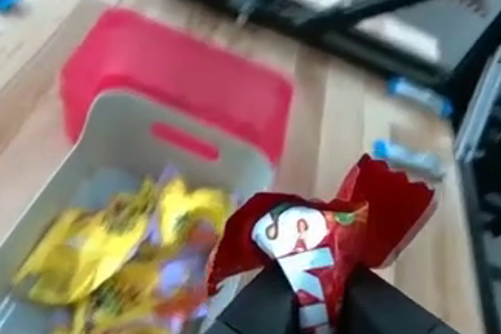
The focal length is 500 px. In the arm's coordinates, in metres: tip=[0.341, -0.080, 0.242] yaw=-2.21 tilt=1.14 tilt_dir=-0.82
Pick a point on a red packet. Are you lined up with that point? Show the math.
Red packet: at (322, 237)
Spot straight below the gripper: (319, 283)
Offset right in the image ≈ -0.007 m
Offset up in the image ≈ -0.002 m
Image right, in the arm's axes = (cos(yaw), sin(yaw)) = (cos(-2.21), sin(-2.21)) = (-0.597, -0.803)
Image up, in the arm's axes = (-sin(yaw), cos(yaw)) = (0.803, -0.597)
Move = offset right · image right + offset up · image up = -0.007 · (-0.597, -0.803) + (-0.002) · (0.803, -0.597) = (0.003, 0.007) m
New position = tip + move = (0.341, -0.080) + (0.003, 0.007) = (0.344, -0.073) m
Distance to move = √(0.003² + 0.007²) = 0.008 m
Lined up (within 0.02 m)? 0.008 < 0.02, so yes
